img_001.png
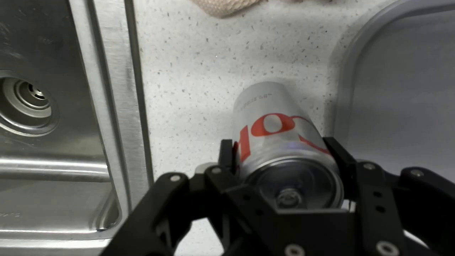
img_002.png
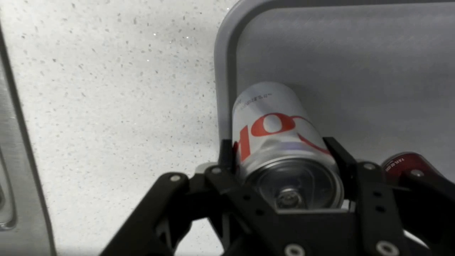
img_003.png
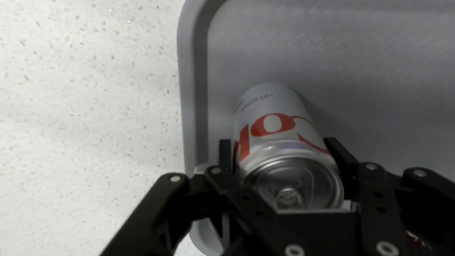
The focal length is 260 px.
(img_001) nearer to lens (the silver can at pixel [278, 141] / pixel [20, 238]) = silver can at pixel [278, 141]
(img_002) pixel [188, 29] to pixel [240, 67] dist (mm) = 57
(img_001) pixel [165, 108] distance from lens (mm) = 259
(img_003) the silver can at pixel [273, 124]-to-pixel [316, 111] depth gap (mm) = 74
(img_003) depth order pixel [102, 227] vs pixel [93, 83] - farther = pixel [102, 227]
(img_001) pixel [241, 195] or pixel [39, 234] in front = pixel [241, 195]
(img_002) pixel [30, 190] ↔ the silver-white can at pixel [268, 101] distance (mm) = 315
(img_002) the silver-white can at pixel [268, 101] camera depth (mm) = 174
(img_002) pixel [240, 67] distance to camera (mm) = 243
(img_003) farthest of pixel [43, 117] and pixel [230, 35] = pixel [43, 117]
